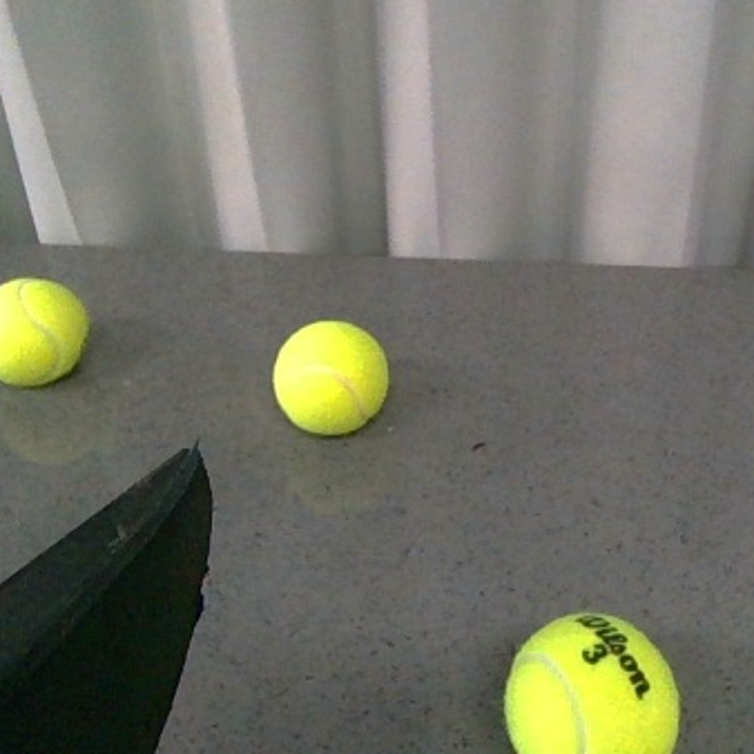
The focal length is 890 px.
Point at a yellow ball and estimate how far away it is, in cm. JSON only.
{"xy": [590, 699], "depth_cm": 32.2}
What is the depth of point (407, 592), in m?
0.437
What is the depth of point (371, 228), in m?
0.751
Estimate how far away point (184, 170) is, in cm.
74.1
